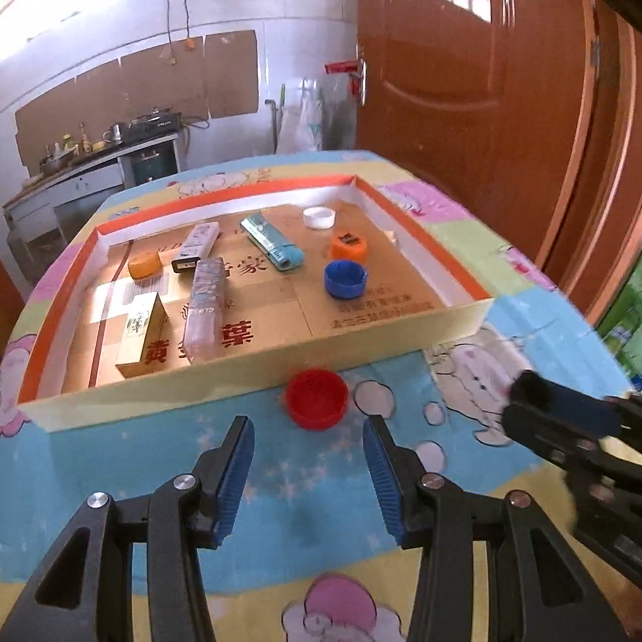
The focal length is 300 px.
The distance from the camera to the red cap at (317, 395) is 151mm.
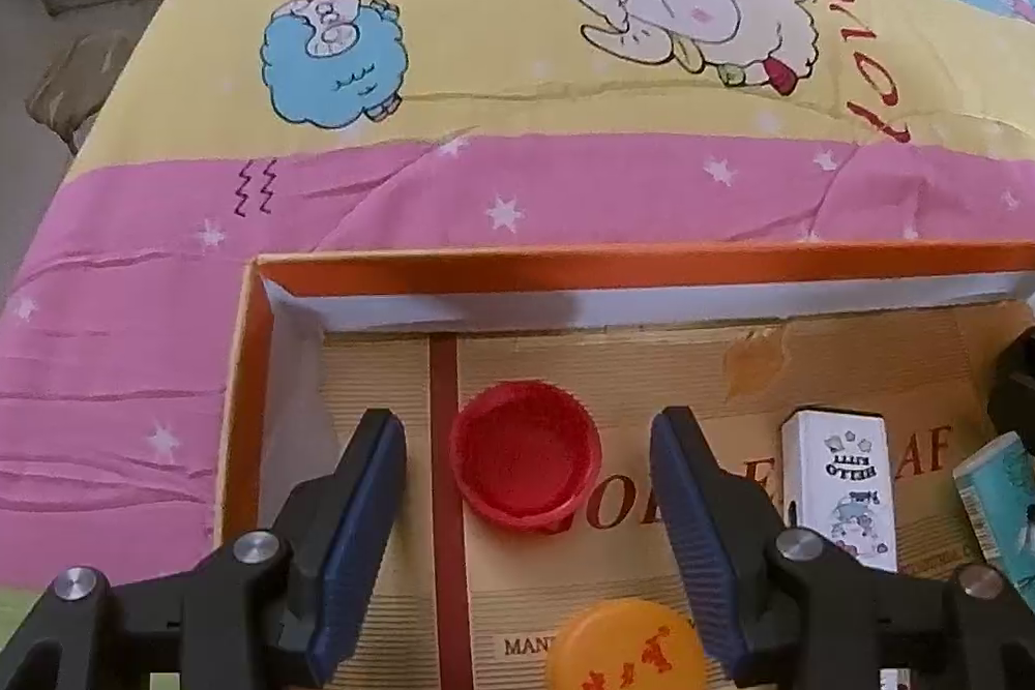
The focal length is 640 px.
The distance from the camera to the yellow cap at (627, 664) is 96mm.
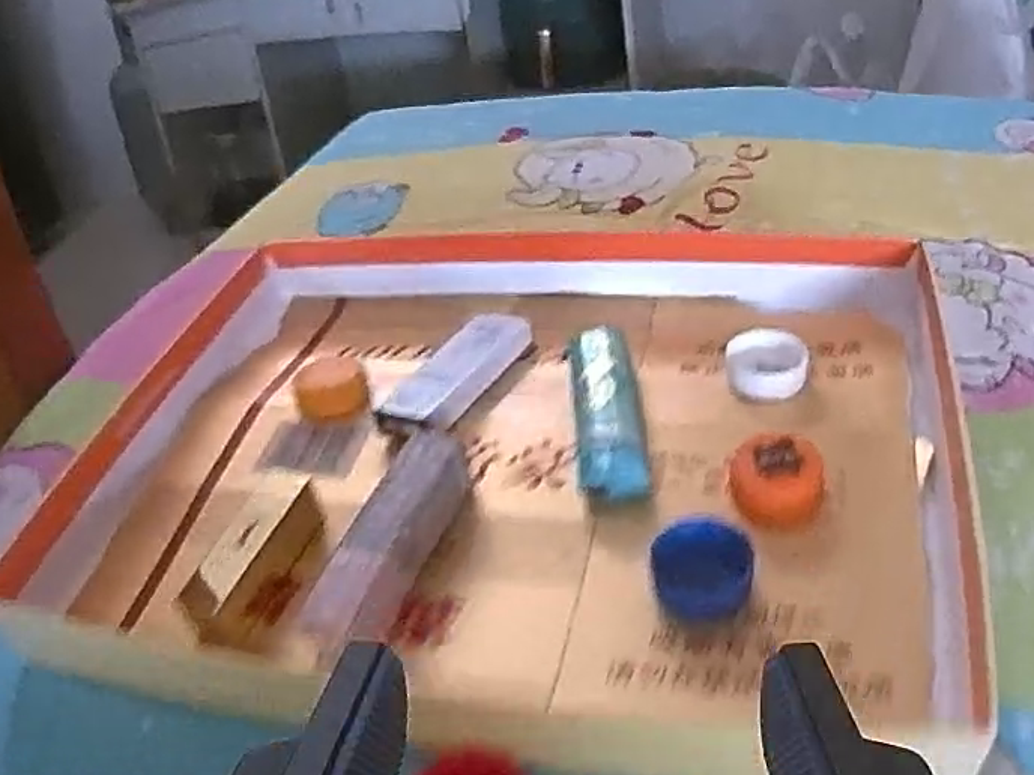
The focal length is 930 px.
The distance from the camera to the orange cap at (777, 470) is 284mm.
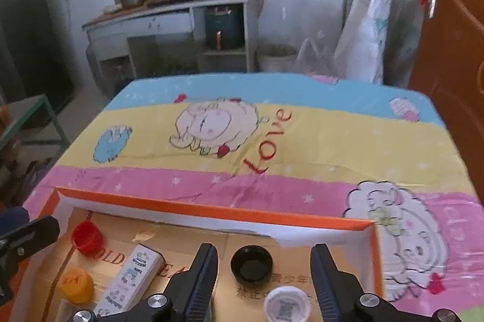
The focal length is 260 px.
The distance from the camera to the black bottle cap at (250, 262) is 186mm.
